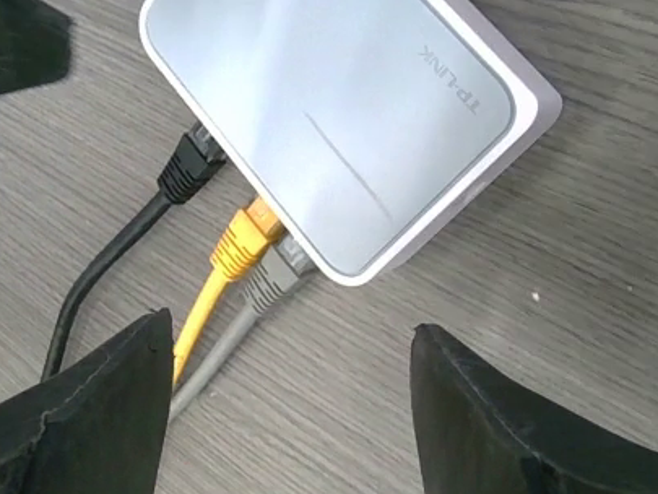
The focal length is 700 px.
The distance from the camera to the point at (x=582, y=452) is 7.9 centimetres.
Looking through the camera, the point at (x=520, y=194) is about 17.8 centimetres away.
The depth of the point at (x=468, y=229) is 18.7 centimetres.
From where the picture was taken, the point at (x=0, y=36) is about 12.4 centimetres away.
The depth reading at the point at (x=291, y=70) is 17.9 centimetres.
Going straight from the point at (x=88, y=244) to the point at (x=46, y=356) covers 6.2 centimetres.
